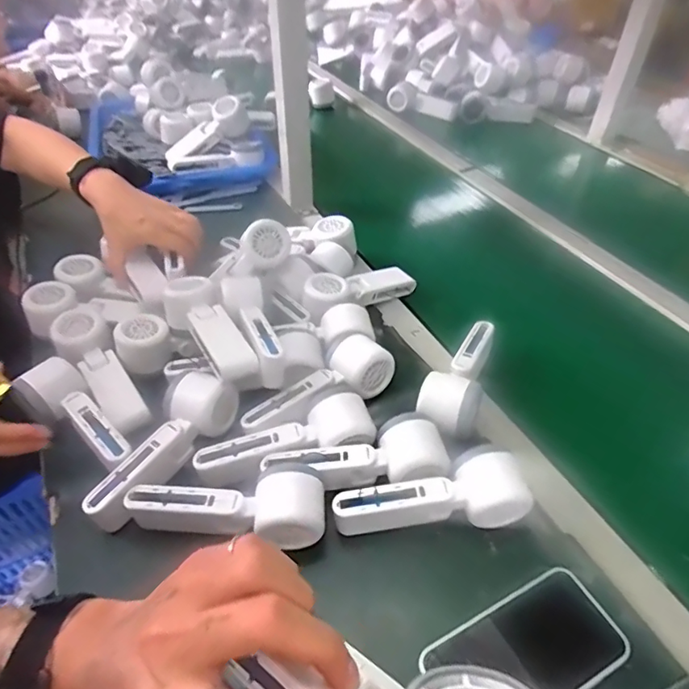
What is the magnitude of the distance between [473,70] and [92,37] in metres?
0.940

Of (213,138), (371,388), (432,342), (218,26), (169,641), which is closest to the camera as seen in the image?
(169,641)

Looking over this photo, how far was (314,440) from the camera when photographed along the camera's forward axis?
0.482 m

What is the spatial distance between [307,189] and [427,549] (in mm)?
597

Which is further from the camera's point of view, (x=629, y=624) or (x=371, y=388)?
(x=371, y=388)

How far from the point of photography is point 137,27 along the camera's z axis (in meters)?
1.297

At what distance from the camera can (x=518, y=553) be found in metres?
0.439

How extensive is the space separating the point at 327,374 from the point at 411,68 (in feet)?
3.372

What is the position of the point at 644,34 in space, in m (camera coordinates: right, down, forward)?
(0.560, -0.580, 0.960)

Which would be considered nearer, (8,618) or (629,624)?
(8,618)

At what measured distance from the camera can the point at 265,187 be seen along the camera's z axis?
896 millimetres

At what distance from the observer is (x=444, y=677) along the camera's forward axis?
218 mm

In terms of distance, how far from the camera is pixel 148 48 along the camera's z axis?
1.275 m

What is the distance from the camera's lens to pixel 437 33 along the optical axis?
1.233m

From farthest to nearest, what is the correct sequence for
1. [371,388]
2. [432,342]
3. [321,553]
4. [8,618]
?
[432,342], [371,388], [321,553], [8,618]

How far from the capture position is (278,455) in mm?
468

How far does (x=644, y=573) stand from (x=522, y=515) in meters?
0.116

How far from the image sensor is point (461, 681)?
0.217 metres

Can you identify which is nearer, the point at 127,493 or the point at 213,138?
the point at 127,493

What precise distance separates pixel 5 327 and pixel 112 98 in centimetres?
88.3

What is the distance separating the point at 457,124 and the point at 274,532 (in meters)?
1.071

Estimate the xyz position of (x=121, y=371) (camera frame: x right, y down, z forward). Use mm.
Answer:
(-243, 29, 560)

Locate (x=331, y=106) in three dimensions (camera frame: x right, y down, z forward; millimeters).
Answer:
(-32, -568, 1224)
